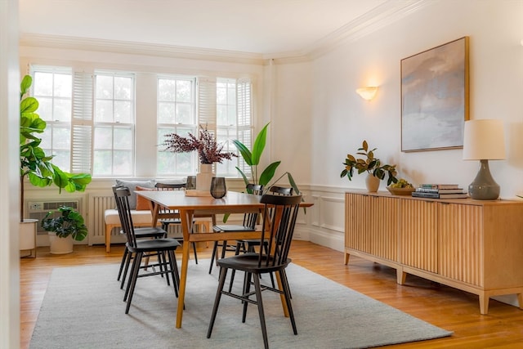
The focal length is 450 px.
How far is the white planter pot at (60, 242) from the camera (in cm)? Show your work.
Endpoints: (49, 241), (73, 241)
Real span: about 31.6 cm
Apparent span = 73 - 49 = 24 px
Distance from the camera = focal length * real span / apparent span = 450 * 31.6 / 24 = 592.5 cm
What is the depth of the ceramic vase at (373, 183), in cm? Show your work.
Endpoints: (372, 173), (372, 193)
Real span: about 22.0 cm
Apparent span = 193 - 173 = 20 px
Distance from the camera = focal length * real span / apparent span = 450 * 22.0 / 20 = 495.0 cm
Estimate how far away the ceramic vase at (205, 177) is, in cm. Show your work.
Endpoints: (206, 163), (204, 191)
Real span: about 25.5 cm
Apparent span = sqrt((206 - 204)^2 + (191 - 163)^2) = 28 px
Distance from the camera = focal length * real span / apparent span = 450 * 25.5 / 28 = 409.8 cm
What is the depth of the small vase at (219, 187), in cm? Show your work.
Endpoints: (218, 176), (218, 198)
Real span: about 18.2 cm
Apparent span = 198 - 176 = 22 px
Distance from the camera = focal length * real span / apparent span = 450 * 18.2 / 22 = 372.3 cm
